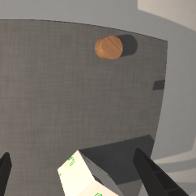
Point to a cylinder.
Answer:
[109,47]

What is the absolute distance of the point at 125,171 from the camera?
332 millimetres

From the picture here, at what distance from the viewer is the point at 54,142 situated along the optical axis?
260mm

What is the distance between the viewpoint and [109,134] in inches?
11.66

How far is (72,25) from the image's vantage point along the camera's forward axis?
23.5cm

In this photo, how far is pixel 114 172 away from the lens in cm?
32.2

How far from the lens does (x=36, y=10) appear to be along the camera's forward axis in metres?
0.861

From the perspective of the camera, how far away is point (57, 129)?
0.845ft

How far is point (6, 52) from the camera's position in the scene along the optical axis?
8.12 inches

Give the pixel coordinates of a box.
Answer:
(90, 187)
